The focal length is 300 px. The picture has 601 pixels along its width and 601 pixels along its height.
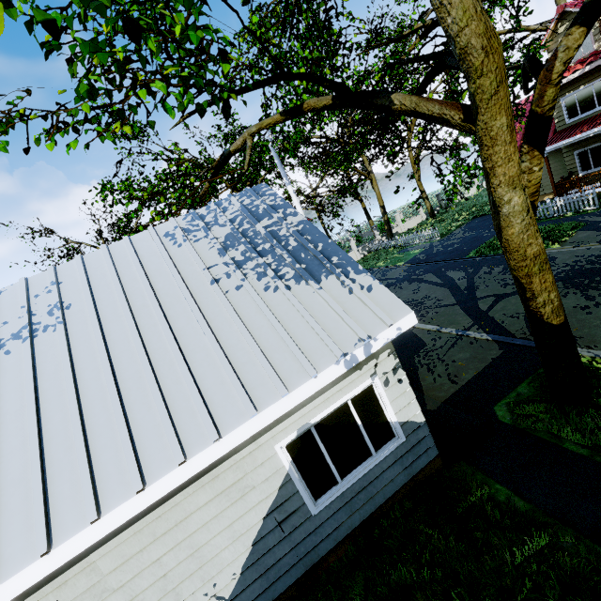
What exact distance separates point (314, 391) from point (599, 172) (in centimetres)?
2032

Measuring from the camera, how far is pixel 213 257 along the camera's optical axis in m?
5.77

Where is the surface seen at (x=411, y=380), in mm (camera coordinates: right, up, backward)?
(3211, -2317, -8672)

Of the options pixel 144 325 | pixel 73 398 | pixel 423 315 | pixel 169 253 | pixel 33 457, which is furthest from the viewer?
pixel 423 315

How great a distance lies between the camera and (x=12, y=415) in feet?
13.4

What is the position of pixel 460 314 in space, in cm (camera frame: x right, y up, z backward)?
(603, -51, -1131)

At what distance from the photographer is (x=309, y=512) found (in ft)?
15.5

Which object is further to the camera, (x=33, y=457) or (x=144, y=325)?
(x=144, y=325)

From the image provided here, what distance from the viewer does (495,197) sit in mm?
4699

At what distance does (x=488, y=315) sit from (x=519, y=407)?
4759 mm

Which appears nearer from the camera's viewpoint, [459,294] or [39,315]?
[39,315]

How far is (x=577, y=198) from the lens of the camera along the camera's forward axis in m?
15.1

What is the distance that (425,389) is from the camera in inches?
317

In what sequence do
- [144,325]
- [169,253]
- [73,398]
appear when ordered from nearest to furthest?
[73,398], [144,325], [169,253]

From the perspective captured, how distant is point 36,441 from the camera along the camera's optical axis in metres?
3.80

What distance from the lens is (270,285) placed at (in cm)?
522

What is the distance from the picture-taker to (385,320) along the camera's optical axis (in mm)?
4566

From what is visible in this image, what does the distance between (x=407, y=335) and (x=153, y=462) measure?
9894 mm

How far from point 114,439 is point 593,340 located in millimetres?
10021

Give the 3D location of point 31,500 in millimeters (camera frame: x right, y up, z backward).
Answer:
(-3088, -2290, -3449)

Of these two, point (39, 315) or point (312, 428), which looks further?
point (39, 315)

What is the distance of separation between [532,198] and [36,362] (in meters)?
8.07

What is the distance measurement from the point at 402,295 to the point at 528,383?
9.56 m
